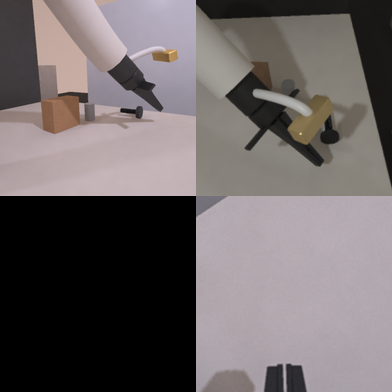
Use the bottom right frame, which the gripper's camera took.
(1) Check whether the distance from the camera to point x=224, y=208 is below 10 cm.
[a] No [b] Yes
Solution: a
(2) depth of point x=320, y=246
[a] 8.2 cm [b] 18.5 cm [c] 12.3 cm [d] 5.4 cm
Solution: b
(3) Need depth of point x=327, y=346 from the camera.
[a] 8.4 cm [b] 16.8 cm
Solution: b
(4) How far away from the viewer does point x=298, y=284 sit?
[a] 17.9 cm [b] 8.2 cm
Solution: a
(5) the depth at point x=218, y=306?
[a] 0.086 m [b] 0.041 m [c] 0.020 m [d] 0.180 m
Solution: d
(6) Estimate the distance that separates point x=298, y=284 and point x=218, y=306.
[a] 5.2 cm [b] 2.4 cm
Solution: a
